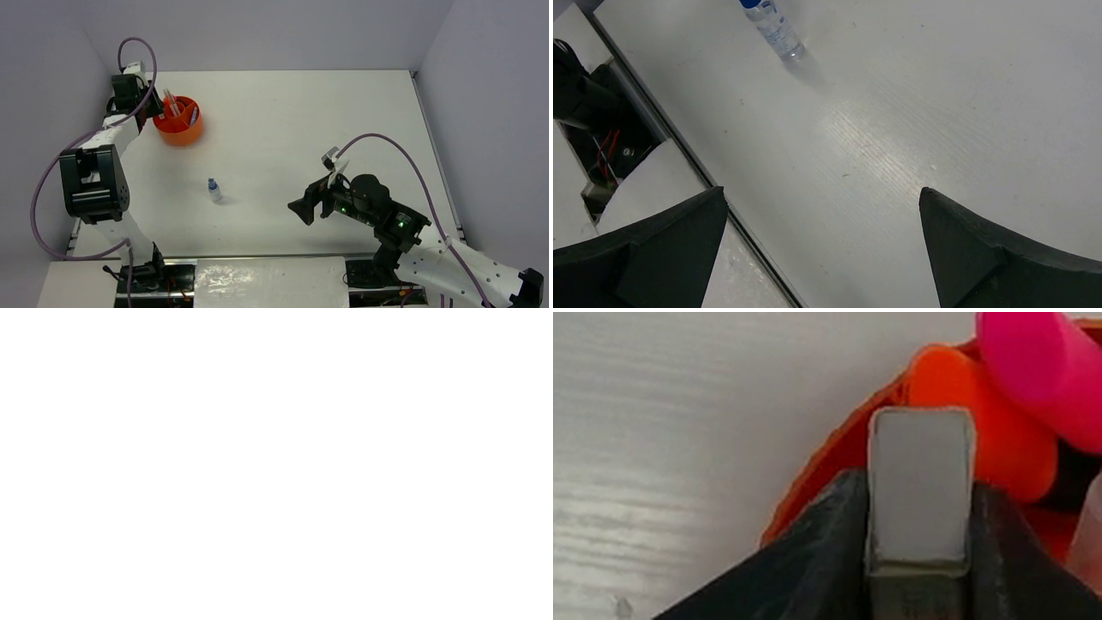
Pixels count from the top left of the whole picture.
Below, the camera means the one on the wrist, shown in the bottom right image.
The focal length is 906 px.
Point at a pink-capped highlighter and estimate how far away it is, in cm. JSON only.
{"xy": [1050, 366], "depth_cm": 16.1}
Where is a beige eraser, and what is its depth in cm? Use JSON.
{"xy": [917, 573], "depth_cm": 12.6}
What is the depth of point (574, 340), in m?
0.25
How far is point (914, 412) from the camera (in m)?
0.13
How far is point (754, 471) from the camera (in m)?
0.26
